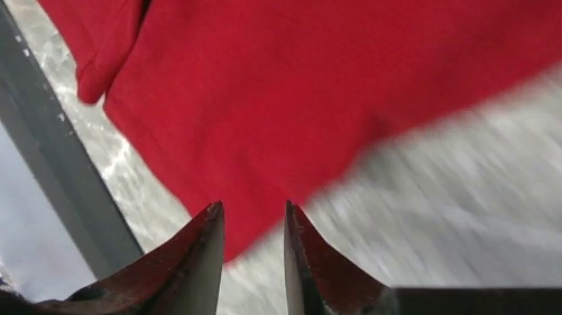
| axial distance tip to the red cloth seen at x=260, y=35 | 2.8 inches |
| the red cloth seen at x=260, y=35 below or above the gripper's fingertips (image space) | above |
